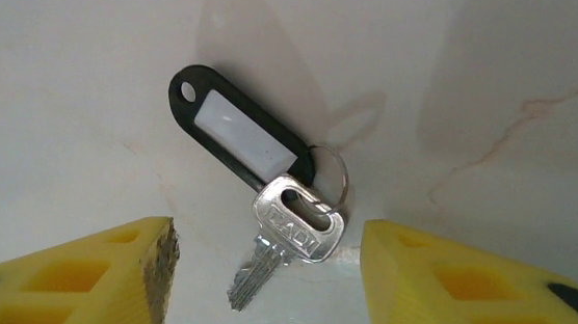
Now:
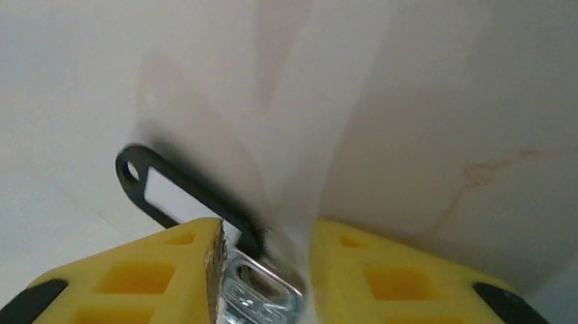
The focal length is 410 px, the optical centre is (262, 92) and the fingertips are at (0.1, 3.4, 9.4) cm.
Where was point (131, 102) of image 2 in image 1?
[194, 25]
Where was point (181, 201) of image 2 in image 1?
[237, 124]
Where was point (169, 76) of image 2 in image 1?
[243, 1]
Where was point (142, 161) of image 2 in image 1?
[203, 83]
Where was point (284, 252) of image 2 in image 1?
[335, 187]
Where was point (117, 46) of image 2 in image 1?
out of view
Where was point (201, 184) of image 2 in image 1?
[262, 108]
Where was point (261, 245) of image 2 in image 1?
[314, 176]
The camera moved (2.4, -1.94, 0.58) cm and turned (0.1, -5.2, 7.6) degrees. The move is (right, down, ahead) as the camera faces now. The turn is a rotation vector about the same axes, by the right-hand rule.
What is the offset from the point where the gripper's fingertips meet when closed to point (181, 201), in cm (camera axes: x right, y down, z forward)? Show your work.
Match in image 1: (237, 124)
Lens distortion: small
Without the rotation = (237, 124) rotated by (-0.1, 5.2, -7.6) degrees = (279, 125)
Shift in x = 279 − 181 = 98 px
Pixels from centre = 279 − 262 = 17 px
Depth = (focal length × move right − pixels from centre × move ahead) ÷ shift = (410 × 2.4 − 17 × 0.58) ÷ 98 = (984 − 9.86) ÷ 98 = 974.14 ÷ 98 = 9.9 cm
Right of the camera = (x − centre x) × depth ÷ focal length = (181 − 262) × 9.9 ÷ 410 = -2.0 cm
Down from the camera = (y − centre y) × depth ÷ focal length = (201 − 92) × 9.9 ÷ 410 = 2.6 cm
From the fingertips = (right, down, depth) − fingertips = (-2.0, 2.6, 9.9) − (0.1, 3.4, 9.4) = (-2.1, -0.8, 0.5) cm
Would the fingertips close on that exact spot? maybe
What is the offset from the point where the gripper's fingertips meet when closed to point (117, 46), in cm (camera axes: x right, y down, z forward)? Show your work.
Match in image 1: out of view, so can't triangulate
Estimated depth ≈ 12.0 cm
Right of the camera = (x − centre x) × depth ÷ focal length = (117 − 262) × 12.0 ÷ 410 = -4.2 cm
Down from the camera = (y − centre y) × depth ÷ focal length = (46 − 92) × 12.0 ÷ 410 = -1.3 cm
From the fingertips = (right, down, depth) − fingertips = (-4.2, -1.3, 12.0) − (0.1, 3.4, 9.4) = (-4.3, -4.7, 2.6) cm
Would the fingertips close on that exact spot? no
